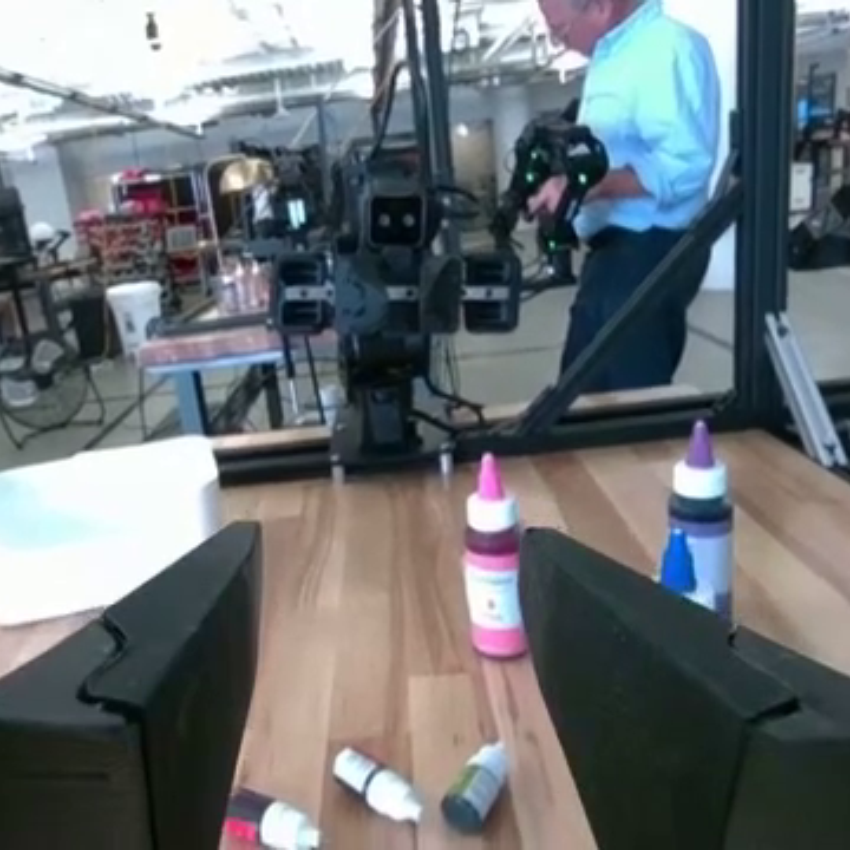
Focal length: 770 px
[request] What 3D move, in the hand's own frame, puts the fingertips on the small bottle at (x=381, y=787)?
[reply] right by 1.0 centimetres; down by 21.3 centimetres; forward by 17.3 centimetres
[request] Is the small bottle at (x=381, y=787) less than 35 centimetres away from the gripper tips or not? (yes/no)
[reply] yes
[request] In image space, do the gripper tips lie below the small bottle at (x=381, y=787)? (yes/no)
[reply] no
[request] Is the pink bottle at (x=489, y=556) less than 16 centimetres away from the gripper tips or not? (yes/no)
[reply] no
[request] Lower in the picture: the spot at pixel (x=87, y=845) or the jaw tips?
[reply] the spot at pixel (x=87, y=845)
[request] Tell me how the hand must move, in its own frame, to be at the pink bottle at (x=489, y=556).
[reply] right by 7.6 centimetres; down by 15.8 centimetres; forward by 28.6 centimetres
